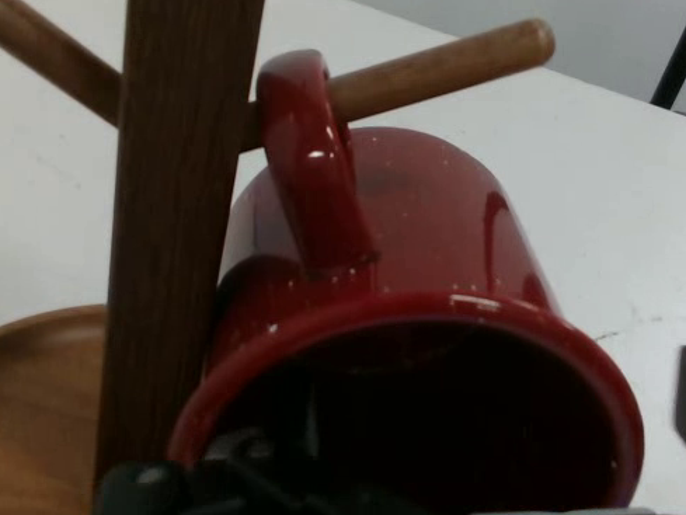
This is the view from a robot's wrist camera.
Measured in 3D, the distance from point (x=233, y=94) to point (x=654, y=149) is 43.7 cm.
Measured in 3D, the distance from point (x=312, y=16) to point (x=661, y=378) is 33.6 cm.
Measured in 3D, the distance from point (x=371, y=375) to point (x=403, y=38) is 36.6 cm.
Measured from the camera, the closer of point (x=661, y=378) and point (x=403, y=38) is point (x=661, y=378).
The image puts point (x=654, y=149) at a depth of 53.5 cm.
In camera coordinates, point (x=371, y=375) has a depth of 26.3 cm.
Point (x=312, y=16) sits 57.2 cm from the camera.
